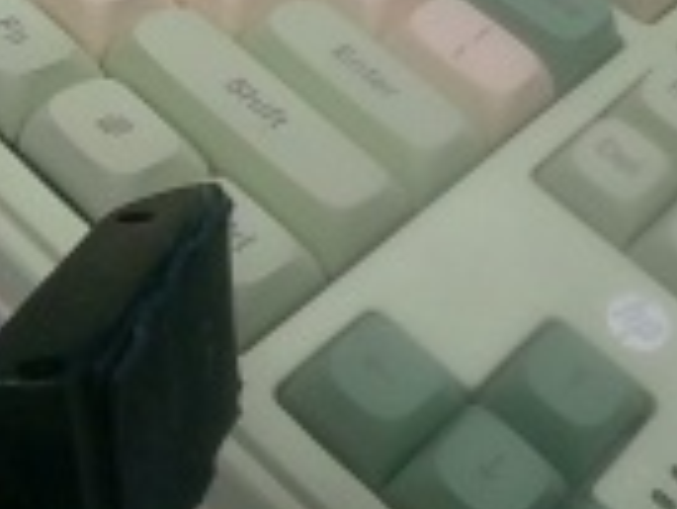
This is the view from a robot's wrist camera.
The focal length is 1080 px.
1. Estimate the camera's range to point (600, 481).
The depth of point (600, 481) is 14.3 centimeters.
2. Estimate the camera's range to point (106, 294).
The depth of point (106, 294) is 8.3 centimeters.
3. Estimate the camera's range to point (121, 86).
The depth of point (121, 86) is 16.2 centimeters.
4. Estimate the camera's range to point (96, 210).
The depth of point (96, 210) is 15.6 centimeters.
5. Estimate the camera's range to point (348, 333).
The depth of point (348, 333) is 14.6 centimeters.
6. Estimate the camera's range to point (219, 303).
The depth of point (219, 303) is 9.9 centimeters.
